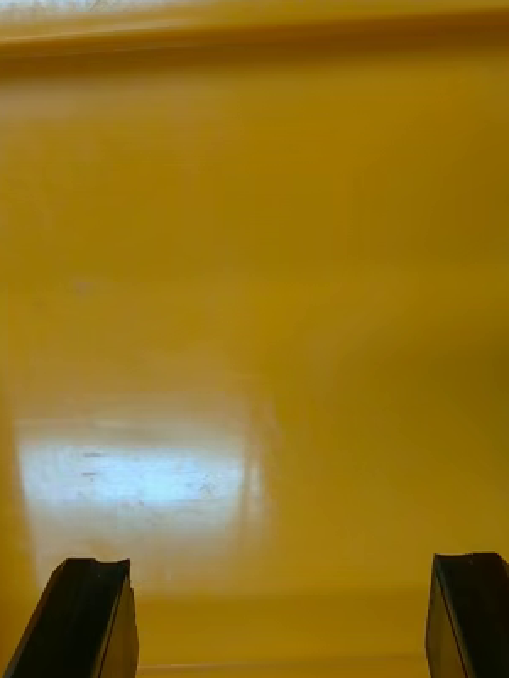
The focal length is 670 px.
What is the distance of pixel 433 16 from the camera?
0.452 feet

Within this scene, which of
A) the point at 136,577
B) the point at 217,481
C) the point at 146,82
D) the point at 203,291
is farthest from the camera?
the point at 136,577

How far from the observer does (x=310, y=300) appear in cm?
23.4

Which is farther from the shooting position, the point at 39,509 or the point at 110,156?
the point at 39,509

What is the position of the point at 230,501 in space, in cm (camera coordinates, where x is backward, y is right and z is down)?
(-27.6, -0.9, 6.4)

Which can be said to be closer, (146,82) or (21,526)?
(146,82)

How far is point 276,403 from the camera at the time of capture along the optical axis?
10.00 inches

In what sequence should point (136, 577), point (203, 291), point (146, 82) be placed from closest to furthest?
point (146, 82)
point (203, 291)
point (136, 577)

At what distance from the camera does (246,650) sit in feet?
1.023

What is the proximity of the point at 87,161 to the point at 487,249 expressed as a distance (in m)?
0.138

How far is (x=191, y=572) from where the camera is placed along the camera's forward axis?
29.3 centimetres

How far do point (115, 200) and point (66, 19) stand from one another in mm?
85

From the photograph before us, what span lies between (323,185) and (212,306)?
59 mm

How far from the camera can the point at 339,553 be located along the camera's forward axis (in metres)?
0.284

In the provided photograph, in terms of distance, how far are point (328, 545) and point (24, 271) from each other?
0.532 feet

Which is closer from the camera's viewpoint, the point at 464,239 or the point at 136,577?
the point at 464,239

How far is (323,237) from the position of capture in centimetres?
22.4

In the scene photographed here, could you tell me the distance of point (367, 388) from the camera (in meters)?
0.249

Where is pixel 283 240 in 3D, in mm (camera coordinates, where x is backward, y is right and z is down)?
(-225, 10, -34)

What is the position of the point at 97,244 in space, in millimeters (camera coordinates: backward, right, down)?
(-230, -54, -33)

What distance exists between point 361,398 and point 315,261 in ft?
0.187

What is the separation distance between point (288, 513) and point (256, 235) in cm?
11.7

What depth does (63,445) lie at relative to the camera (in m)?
0.269
